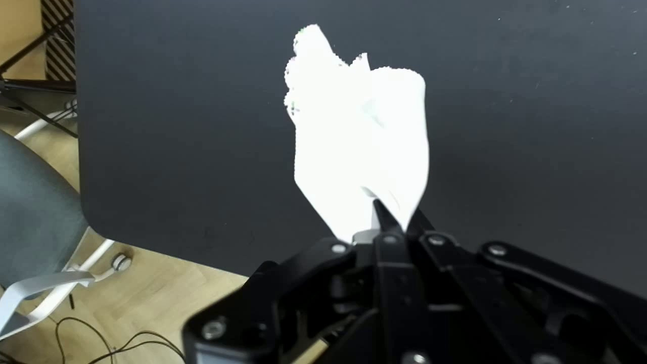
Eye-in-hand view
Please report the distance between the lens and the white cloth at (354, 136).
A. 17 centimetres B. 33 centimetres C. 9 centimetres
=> A
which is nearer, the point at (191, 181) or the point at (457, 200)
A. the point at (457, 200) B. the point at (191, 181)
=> A
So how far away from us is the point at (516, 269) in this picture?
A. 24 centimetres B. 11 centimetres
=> B
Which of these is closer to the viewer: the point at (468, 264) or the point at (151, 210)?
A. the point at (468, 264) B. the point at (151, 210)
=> A
